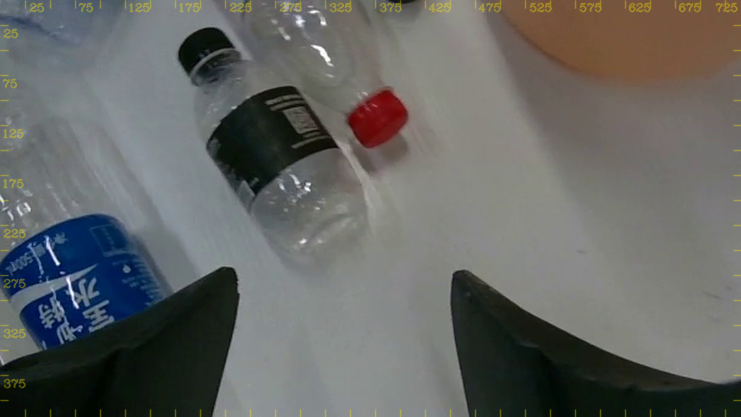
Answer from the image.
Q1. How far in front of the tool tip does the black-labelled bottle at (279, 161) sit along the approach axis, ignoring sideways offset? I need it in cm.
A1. about 9.4 cm

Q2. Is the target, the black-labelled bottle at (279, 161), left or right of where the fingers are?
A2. left

